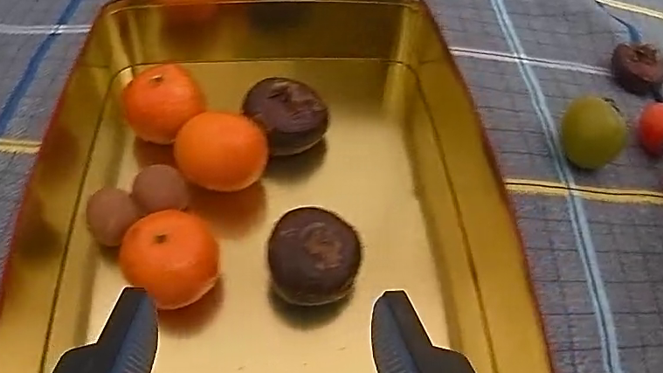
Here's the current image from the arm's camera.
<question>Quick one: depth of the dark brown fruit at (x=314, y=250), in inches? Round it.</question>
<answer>Roughly 8 inches.</answer>
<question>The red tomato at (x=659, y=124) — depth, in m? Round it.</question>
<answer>0.25 meters.</answer>
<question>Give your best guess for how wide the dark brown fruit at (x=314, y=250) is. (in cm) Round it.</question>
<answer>Around 4 centimeters, I'd say.</answer>
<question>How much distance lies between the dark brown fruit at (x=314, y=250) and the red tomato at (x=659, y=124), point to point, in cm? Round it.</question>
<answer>Roughly 22 centimeters.</answer>
